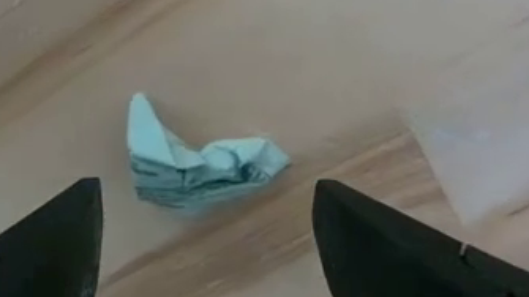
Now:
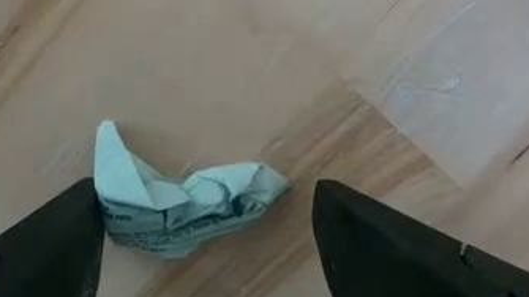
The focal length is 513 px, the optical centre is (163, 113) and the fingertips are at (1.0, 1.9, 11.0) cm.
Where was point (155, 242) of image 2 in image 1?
[174, 198]
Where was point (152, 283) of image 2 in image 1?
[168, 234]
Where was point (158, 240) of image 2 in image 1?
[176, 197]
